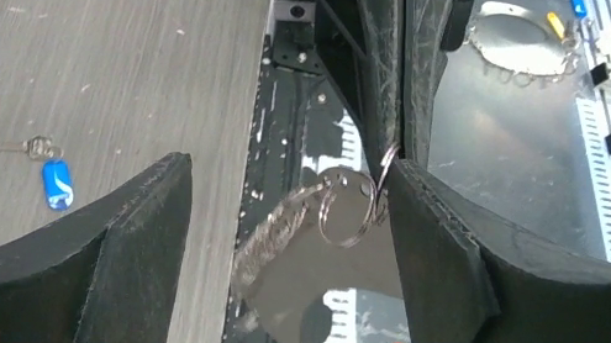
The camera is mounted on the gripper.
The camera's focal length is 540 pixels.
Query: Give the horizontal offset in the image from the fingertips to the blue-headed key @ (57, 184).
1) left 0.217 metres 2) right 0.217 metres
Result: 1
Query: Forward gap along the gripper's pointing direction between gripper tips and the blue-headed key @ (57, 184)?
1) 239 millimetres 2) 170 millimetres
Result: 2
